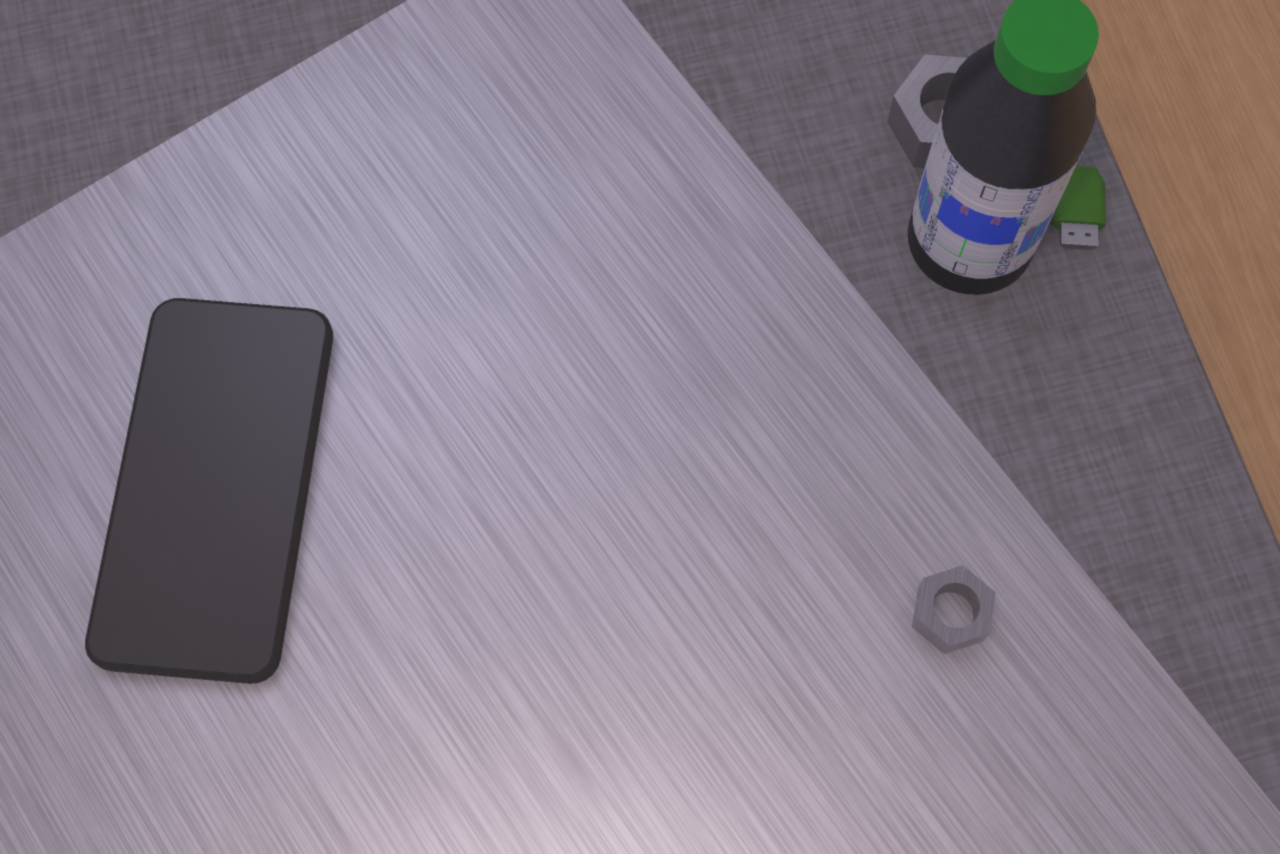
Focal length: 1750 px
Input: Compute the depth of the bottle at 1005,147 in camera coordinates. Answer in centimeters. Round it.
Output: about 57cm
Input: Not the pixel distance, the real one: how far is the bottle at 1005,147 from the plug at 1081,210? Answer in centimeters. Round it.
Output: about 11cm
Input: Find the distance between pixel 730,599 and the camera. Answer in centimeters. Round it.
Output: about 63cm
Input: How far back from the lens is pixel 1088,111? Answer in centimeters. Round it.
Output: about 57cm
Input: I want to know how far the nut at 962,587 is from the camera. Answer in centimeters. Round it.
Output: about 62cm
